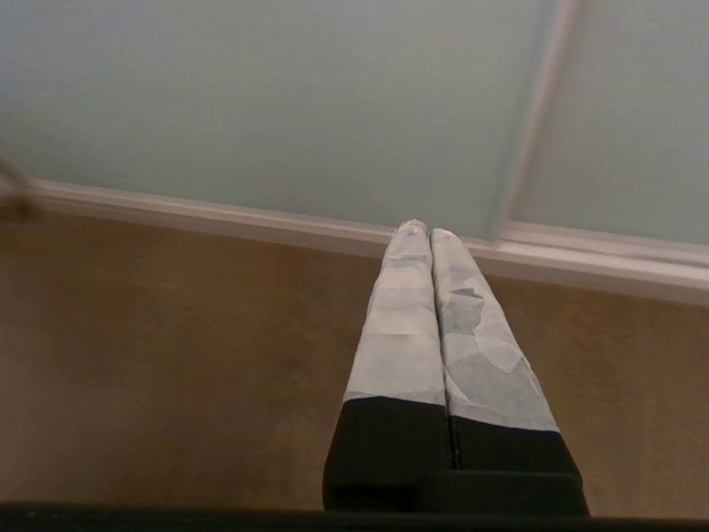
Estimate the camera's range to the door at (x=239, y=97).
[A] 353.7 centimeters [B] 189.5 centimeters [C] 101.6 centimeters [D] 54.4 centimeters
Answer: [D] 54.4 centimeters
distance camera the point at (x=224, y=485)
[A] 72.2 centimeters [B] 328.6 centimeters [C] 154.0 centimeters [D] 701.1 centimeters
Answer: [A] 72.2 centimeters
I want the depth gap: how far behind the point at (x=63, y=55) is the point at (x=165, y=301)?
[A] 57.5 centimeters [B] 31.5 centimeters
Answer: [B] 31.5 centimeters
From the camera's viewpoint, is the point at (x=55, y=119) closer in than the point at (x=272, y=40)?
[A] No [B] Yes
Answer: [A] No
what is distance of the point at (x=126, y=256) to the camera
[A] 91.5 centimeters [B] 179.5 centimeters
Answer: [A] 91.5 centimeters
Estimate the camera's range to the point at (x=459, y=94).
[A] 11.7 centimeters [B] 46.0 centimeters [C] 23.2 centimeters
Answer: [B] 46.0 centimeters
